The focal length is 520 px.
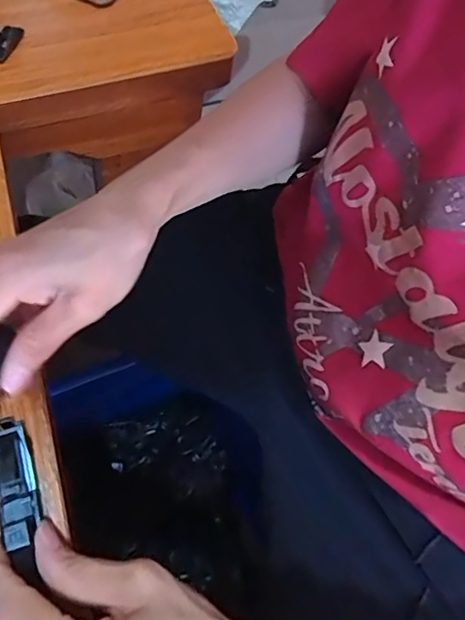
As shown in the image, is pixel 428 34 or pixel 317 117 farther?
pixel 317 117

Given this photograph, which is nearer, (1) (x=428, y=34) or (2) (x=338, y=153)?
(1) (x=428, y=34)

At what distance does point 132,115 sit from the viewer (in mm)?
425

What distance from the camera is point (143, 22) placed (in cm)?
40.4

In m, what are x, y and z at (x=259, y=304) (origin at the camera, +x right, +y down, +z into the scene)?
(0.020, -0.008, 0.447)

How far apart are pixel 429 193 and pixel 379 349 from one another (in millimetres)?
102

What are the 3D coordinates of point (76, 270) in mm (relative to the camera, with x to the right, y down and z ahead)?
(-72, -19, 233)

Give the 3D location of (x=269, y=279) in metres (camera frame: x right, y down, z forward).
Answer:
(0.029, -0.028, 0.445)

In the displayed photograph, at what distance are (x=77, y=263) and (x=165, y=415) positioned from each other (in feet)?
1.834

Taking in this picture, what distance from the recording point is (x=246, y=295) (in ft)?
1.459

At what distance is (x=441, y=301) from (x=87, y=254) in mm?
161

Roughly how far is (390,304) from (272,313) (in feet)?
0.517

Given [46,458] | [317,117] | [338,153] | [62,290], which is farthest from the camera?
[317,117]

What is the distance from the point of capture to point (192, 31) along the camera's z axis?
412 mm

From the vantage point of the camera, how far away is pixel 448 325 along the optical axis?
0.855ft

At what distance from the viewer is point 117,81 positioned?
0.378 metres

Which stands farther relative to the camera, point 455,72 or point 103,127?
point 103,127

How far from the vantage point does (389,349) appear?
30.3 cm

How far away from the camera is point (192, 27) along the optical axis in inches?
16.25

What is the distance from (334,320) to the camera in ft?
1.092

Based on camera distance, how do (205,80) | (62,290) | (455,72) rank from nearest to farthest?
(455,72)
(62,290)
(205,80)

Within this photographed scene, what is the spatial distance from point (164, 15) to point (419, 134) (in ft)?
0.957

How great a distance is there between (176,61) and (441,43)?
24.0 centimetres
